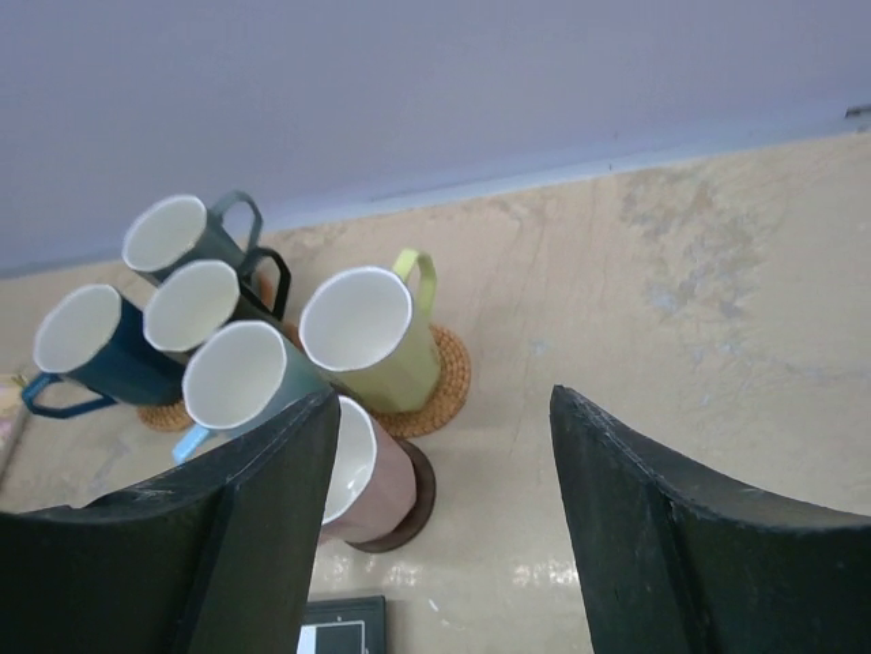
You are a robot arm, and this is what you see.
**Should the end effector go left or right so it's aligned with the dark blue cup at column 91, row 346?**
Left.

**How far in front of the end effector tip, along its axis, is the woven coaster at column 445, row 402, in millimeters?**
160 millimeters.

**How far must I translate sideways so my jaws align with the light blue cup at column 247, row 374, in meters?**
Left by 0.146 meters.

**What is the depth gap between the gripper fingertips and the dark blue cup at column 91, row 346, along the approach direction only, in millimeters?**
190 millimeters.

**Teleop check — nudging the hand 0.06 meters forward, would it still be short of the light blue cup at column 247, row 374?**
Yes.

